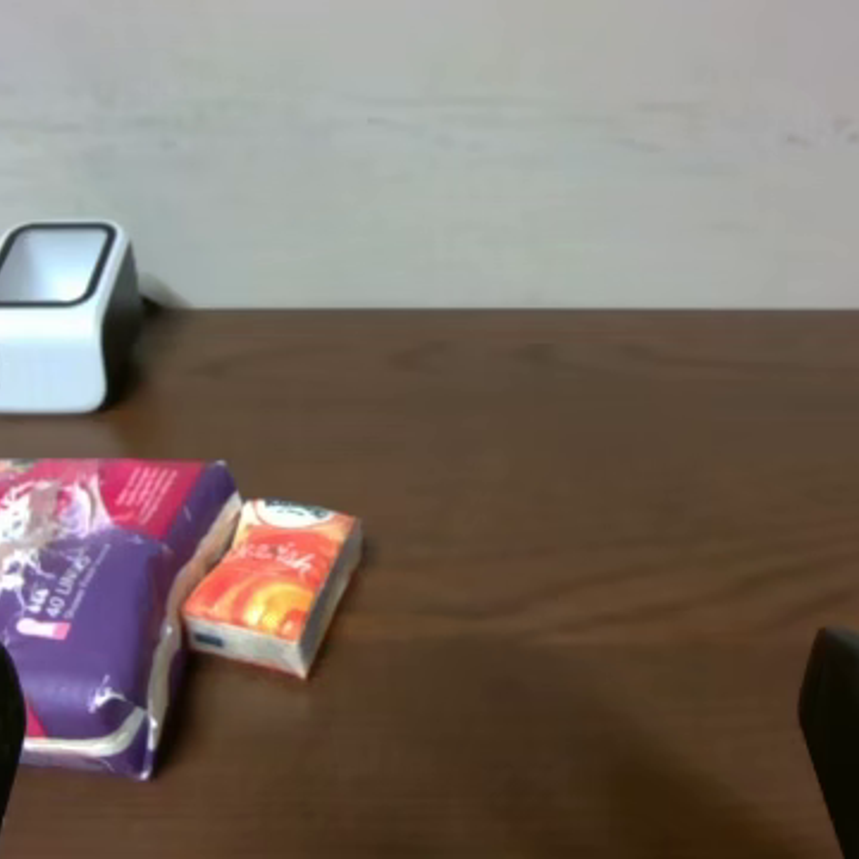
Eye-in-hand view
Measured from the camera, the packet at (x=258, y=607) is 0.289 meters away.
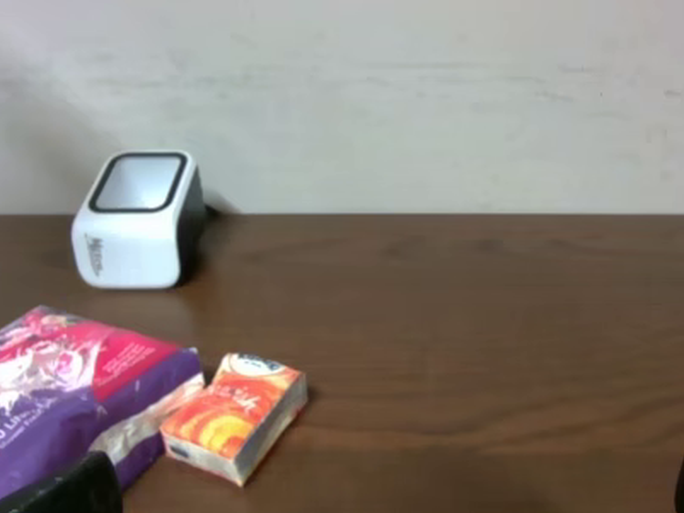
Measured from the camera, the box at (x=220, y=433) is 0.291 meters away.
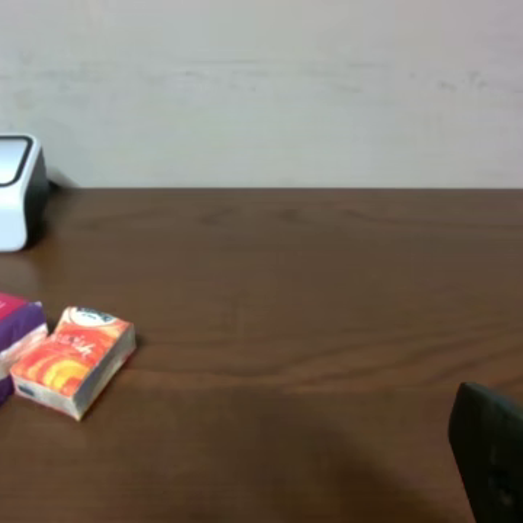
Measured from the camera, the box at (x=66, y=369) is 0.293 meters away.
